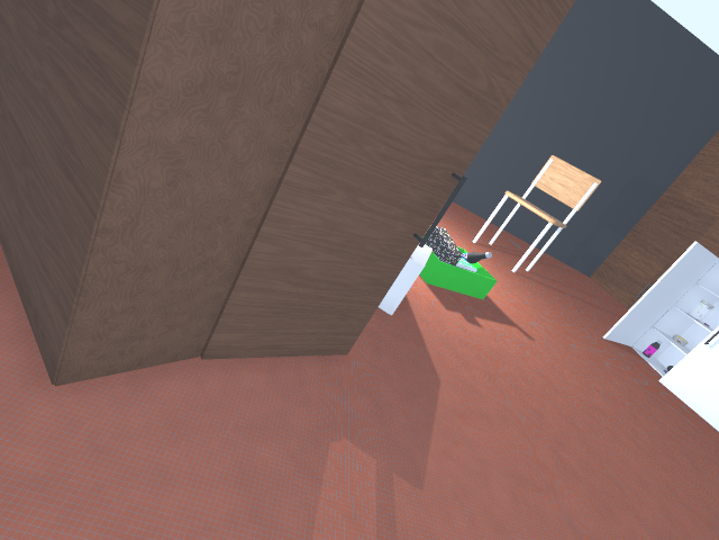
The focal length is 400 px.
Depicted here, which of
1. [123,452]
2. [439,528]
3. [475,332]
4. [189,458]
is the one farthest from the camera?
[475,332]

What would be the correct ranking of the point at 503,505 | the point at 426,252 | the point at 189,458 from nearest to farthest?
1. the point at 189,458
2. the point at 503,505
3. the point at 426,252

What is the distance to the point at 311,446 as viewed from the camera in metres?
0.730

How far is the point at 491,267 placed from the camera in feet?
8.907

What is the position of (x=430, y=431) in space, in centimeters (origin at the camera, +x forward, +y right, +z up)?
(93.4, 16.9, -38.1)

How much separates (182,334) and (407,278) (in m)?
0.755

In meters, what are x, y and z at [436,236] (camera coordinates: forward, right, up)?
(1.902, 0.370, 0.160)

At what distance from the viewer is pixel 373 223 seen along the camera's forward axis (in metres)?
0.777

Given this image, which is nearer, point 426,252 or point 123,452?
point 123,452

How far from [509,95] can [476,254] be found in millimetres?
1318

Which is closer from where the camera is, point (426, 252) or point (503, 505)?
point (503, 505)

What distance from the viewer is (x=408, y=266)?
1274 mm

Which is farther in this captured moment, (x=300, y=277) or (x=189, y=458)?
(x=300, y=277)

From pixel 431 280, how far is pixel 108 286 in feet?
4.644

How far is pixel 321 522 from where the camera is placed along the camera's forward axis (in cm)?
61.8

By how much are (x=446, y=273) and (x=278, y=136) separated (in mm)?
1343

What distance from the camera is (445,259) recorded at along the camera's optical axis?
71.68 inches

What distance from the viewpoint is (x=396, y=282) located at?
51.23 inches

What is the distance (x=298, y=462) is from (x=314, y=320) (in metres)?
0.288

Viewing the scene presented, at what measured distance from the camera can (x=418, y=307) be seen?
1.509 m

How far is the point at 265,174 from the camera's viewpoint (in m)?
0.602

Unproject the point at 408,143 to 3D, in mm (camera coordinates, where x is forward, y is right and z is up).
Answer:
(699, 86, 224)

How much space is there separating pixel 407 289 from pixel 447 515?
2.233ft
